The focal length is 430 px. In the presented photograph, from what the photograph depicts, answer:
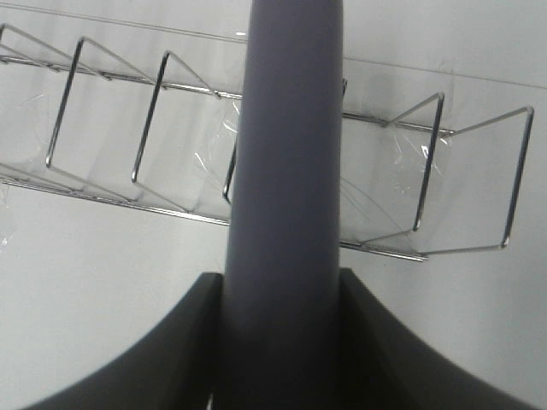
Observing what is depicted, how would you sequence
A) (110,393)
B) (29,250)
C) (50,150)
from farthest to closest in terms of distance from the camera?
(29,250) > (50,150) > (110,393)

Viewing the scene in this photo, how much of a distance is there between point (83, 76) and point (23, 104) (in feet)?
0.143

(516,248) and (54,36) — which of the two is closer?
(516,248)

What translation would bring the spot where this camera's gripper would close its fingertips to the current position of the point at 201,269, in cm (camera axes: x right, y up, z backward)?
(-4.6, -1.9, -15.2)

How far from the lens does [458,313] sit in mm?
261

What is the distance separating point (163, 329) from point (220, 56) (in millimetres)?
229

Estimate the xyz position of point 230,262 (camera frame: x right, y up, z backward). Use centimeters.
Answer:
(-1.0, -1.7, -10.1)

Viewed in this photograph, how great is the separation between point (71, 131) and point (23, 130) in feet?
0.104

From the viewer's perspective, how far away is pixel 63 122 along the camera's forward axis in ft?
0.933

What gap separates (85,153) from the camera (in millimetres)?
282

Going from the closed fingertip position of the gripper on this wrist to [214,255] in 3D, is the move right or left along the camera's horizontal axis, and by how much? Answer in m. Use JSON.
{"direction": "left", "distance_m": 0.038}

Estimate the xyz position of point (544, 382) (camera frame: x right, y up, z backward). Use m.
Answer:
(0.160, -0.114, -0.254)

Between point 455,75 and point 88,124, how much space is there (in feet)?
0.784

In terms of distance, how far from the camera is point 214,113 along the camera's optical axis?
0.280 meters

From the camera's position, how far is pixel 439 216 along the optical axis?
26.6 centimetres

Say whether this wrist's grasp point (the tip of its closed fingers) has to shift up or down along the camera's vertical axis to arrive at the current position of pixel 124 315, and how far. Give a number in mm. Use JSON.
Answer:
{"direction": "down", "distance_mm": 48}

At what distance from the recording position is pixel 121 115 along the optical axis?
283mm

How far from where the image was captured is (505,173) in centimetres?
26.6

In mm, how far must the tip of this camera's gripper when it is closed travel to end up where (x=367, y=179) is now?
165

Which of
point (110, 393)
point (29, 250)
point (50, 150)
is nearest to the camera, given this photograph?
point (110, 393)

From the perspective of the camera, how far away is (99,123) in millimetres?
283

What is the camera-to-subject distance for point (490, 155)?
26.8 cm

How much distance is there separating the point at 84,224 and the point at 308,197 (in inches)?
8.71

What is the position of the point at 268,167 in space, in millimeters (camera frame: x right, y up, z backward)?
(-1, 5, -101)

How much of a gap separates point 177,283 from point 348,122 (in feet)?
0.490

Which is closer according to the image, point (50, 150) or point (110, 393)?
point (110, 393)

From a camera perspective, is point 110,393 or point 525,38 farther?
point 525,38
